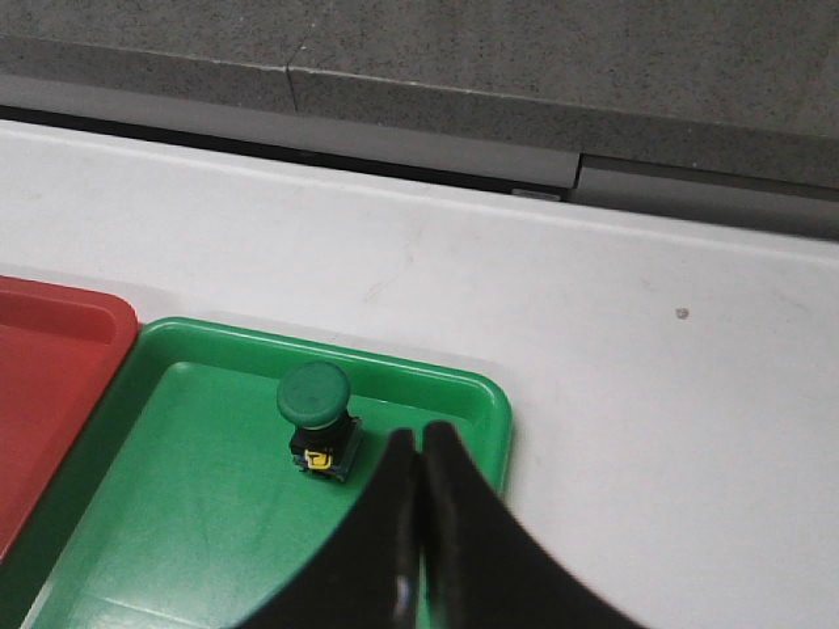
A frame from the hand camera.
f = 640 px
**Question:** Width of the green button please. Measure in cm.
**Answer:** 3.8 centimetres.

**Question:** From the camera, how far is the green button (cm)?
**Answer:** 33.4 centimetres.

